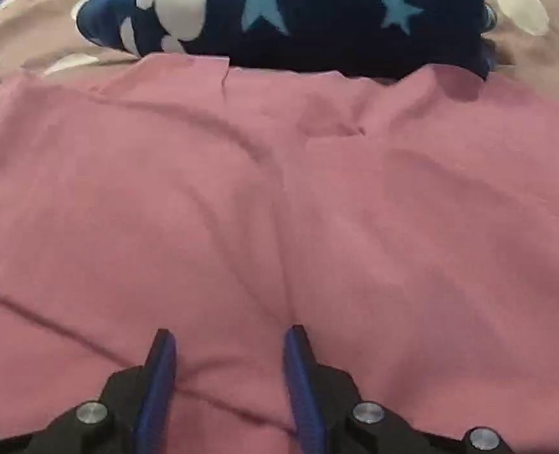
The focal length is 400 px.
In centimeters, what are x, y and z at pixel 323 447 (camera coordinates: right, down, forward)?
(1.0, 4.5, 7.1)

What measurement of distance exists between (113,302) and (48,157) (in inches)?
4.13

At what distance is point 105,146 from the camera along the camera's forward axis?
177 millimetres

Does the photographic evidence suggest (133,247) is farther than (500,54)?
No

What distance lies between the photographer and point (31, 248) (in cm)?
14.4

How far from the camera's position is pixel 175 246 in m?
0.136

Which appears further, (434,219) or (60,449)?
(434,219)

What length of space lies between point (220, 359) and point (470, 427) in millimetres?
74

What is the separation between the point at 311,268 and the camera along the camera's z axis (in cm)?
12.6

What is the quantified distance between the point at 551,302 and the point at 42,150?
0.242 m

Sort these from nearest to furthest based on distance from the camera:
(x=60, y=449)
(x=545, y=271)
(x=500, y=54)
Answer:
(x=60, y=449) → (x=545, y=271) → (x=500, y=54)

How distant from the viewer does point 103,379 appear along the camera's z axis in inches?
4.32

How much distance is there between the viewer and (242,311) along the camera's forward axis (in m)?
0.120

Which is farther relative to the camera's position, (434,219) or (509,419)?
(434,219)

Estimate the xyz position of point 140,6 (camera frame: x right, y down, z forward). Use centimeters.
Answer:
(-11.4, -19.3, 28.7)

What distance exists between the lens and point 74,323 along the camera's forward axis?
12.2 centimetres

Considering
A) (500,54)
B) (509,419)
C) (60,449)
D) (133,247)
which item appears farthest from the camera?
(500,54)

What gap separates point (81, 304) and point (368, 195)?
0.111 meters

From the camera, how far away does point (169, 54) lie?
247mm

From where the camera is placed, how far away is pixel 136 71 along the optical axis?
0.233m

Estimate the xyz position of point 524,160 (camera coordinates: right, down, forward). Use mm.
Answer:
(108, -29, 147)

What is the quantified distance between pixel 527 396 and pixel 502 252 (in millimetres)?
50

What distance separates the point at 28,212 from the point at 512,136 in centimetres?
23.0
